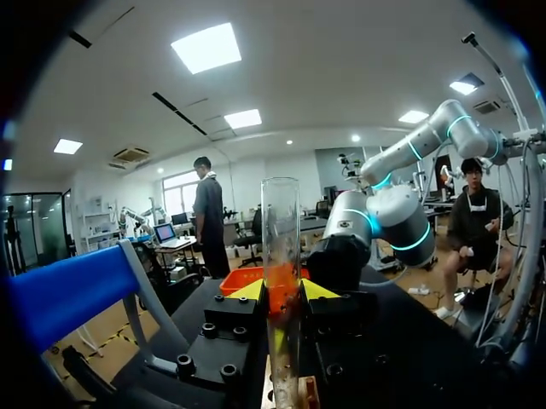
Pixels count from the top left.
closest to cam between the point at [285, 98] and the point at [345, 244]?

The point at [345, 244].

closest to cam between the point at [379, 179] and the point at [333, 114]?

The point at [379, 179].

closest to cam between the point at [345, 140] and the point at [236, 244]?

The point at [236, 244].

